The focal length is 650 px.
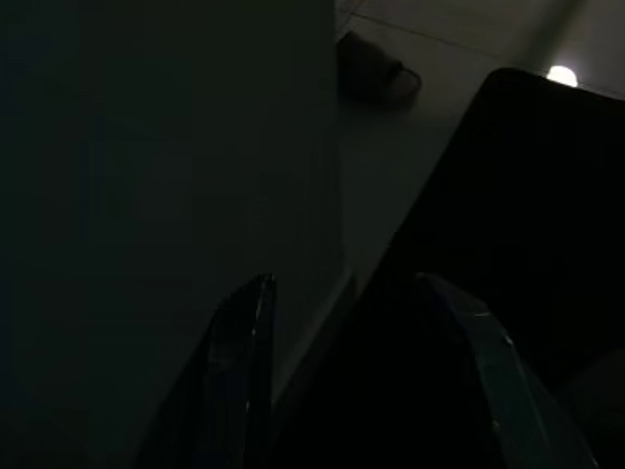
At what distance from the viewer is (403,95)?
110.2 centimetres

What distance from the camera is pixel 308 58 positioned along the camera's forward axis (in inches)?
20.45

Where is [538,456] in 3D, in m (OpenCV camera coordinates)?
(0.025, 0.025, 0.072)

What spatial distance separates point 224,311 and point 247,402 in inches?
0.85

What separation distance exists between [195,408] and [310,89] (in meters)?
0.488

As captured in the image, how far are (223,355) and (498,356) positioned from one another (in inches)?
1.44

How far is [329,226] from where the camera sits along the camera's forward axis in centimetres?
73.0

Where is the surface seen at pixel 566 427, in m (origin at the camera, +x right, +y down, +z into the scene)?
(0.030, 0.023, 0.077)

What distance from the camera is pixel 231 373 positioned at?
0.279ft

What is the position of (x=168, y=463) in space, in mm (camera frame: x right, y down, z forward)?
(-16, 26, 73)

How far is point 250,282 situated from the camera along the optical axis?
110mm

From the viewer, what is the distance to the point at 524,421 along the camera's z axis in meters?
0.076

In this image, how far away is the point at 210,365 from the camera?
0.086 metres

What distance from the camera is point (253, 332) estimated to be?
94mm

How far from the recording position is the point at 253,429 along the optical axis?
7.9cm
